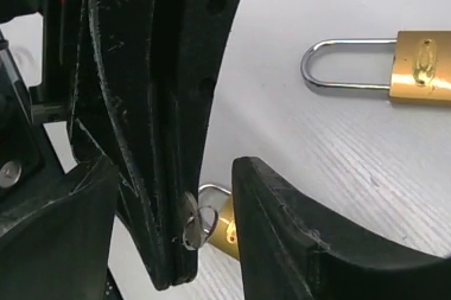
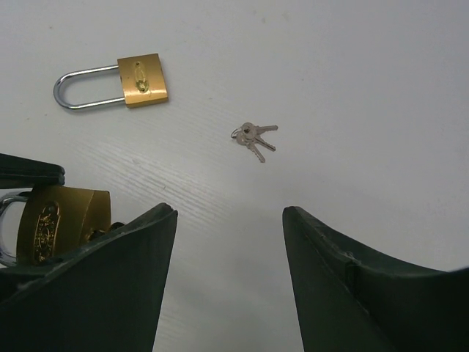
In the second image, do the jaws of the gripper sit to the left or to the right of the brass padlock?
Right
